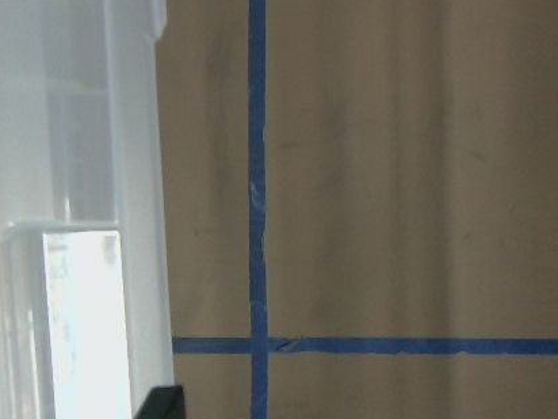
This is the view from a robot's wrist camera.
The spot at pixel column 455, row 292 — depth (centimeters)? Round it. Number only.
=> 38
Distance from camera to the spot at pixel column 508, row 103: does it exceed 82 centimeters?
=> No.
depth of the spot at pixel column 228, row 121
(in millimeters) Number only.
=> 373
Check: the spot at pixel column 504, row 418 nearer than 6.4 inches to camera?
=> No.
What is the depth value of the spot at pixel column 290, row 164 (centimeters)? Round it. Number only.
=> 37
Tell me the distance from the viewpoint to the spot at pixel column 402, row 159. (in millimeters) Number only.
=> 367
